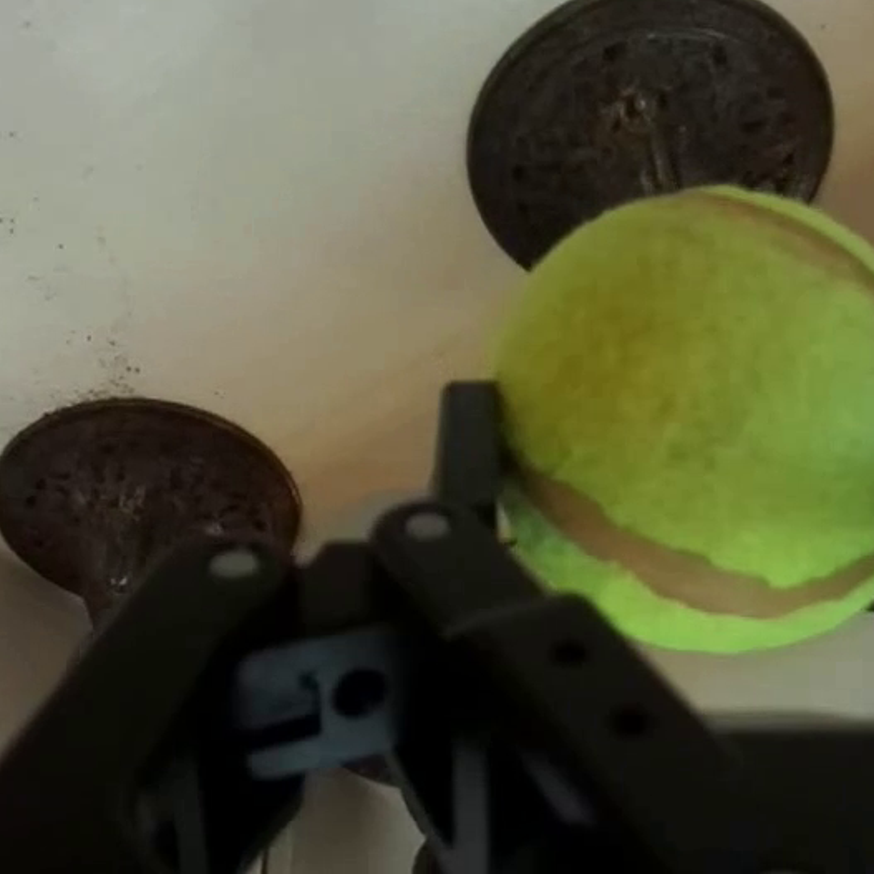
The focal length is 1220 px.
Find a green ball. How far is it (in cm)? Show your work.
Position in the image: (713, 395)
Edges: (705, 188), (736, 652)
Span in pixels = √((736 - 705)² + (652 - 188)²) = 465 px
Actual span ≈ 5.7 cm
Depth = focal length · actual span / span in pixels = 1220 · 5.7 / 465 = 15.0 cm
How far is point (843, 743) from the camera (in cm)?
9.4
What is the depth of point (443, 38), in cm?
28.7
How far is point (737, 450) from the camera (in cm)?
13.7
